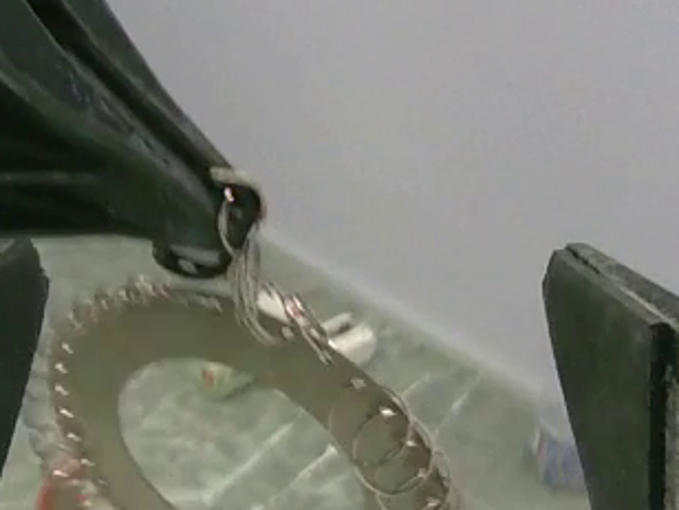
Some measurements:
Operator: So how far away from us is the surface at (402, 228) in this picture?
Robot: 821 mm
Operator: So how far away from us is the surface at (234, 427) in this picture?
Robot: 686 mm
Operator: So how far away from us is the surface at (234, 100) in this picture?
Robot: 903 mm
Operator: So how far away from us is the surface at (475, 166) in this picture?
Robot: 746 mm
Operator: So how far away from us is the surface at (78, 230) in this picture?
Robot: 215 mm
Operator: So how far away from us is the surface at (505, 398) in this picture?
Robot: 751 mm
